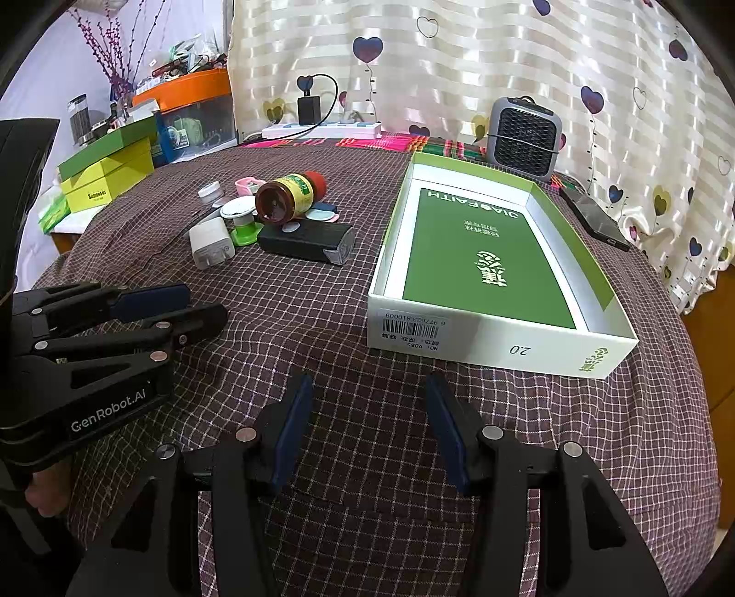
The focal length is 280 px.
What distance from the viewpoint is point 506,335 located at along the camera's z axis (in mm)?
112

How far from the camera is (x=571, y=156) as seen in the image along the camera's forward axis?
0.431 m

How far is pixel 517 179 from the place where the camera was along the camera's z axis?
0.266 m

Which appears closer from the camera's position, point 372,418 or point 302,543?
point 302,543

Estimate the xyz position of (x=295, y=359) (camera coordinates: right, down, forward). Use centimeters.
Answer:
(-3.4, 2.4, 13.1)

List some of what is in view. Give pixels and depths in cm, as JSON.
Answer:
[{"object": "empty green box", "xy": [483, 331], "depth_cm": 11.4}]

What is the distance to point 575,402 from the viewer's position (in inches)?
4.46

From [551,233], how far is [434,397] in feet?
0.699

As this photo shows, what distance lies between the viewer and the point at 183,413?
108 millimetres

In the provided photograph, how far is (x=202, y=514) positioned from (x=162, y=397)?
0.171ft

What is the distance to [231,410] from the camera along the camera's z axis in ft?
0.375

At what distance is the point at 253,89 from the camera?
506mm

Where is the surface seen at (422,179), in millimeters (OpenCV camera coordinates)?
(64, -145, 292)

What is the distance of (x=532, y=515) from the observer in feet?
0.256

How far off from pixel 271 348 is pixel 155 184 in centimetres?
44.6

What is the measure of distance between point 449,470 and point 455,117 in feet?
2.080

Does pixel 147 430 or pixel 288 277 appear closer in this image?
pixel 147 430

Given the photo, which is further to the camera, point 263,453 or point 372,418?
point 372,418
